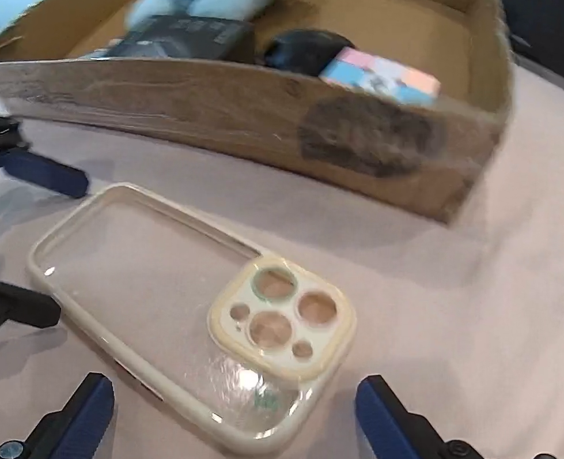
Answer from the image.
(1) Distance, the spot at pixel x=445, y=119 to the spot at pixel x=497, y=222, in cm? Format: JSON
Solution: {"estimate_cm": 10.1}
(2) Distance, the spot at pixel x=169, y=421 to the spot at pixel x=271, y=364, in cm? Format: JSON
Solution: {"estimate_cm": 4.7}
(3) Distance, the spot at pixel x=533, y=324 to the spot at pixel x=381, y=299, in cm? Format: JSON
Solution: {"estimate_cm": 9.1}
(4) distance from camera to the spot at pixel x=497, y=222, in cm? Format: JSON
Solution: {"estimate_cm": 20.2}
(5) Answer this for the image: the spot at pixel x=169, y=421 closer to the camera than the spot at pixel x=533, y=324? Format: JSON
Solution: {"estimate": true}
